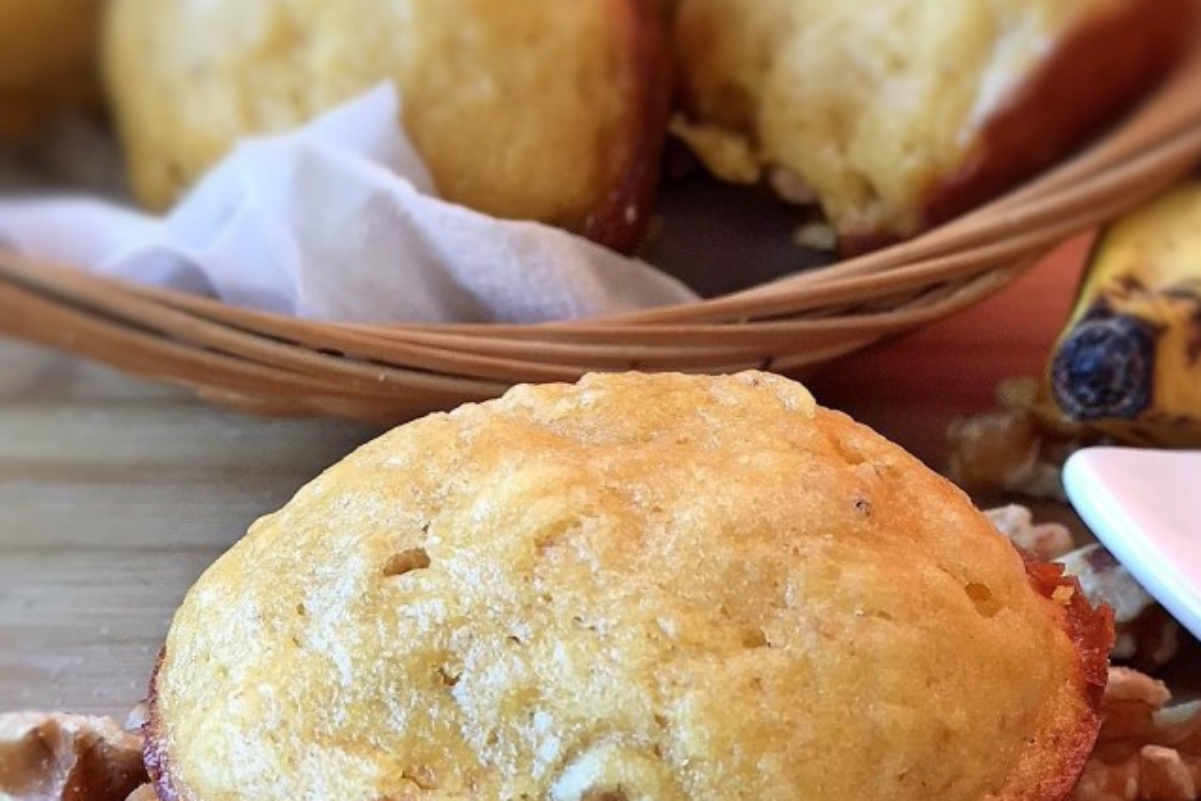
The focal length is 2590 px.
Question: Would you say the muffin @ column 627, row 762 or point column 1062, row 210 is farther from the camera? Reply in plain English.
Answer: Of the pair the muffin @ column 627, row 762 and point column 1062, row 210, the one farther out is point column 1062, row 210.

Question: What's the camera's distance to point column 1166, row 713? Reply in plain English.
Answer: Relative to the camera, point column 1166, row 713 sits at a depth of 250 mm.

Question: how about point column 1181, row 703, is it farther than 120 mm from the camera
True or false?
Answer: true

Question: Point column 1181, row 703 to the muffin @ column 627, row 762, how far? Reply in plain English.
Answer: As the crow flies, point column 1181, row 703 to the muffin @ column 627, row 762 is 63 mm.

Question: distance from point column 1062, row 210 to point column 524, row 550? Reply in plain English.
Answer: Between point column 1062, row 210 and point column 524, row 550, the distance is 84 mm.

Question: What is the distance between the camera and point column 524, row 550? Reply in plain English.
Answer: Point column 524, row 550 lies at roughly 218 mm from the camera.

